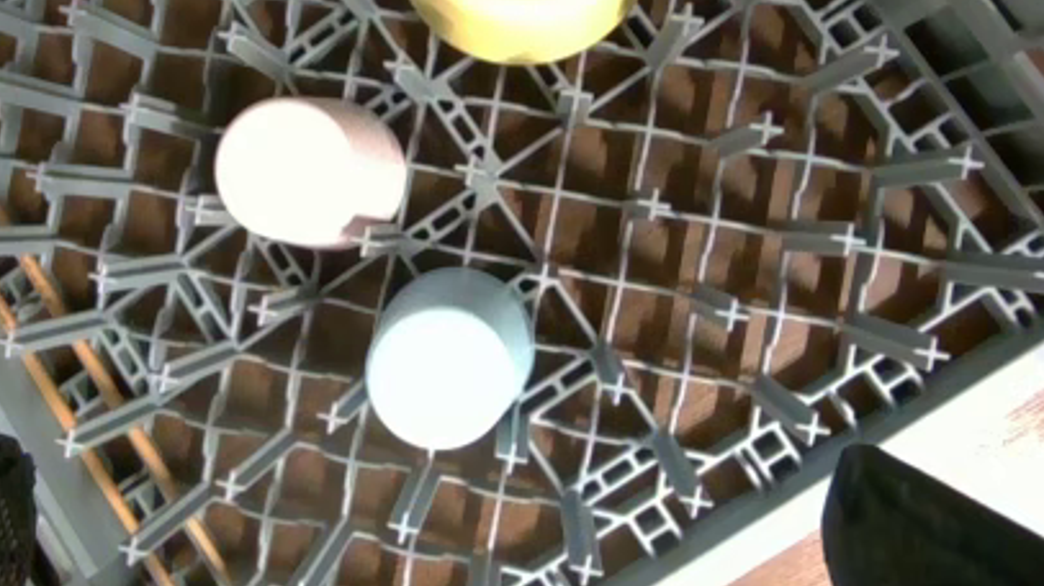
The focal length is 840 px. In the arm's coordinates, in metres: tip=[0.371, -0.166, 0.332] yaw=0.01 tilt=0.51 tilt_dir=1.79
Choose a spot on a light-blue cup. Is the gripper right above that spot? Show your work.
Light-blue cup: pixel (451, 350)
Spot straight below the gripper: (501, 302)
Offset right in the picture: about -0.018 m
Offset up in the picture: about -0.017 m
Picture right, in the arm's axes = (cos(yaw), sin(yaw)) = (cos(0.01), sin(0.01)) = (1.000, 0.010)
Picture up, in the arm's axes = (-sin(yaw), cos(yaw)) = (-0.010, 1.000)
Move = offset right * picture right + offset up * picture up = -0.018 * (1.000, 0.010) + (-0.017) * (-0.010, 1.000) = (-0.018, -0.017) m
Goal = tip + move = (0.371, -0.166) + (-0.018, -0.017) = (0.353, -0.183) m
Distance to move = sqrt((-0.018)^2 + (-0.017)^2) = 0.025 m
Lined up (within 0.02 m)? 0.025 >= 0.02, so no
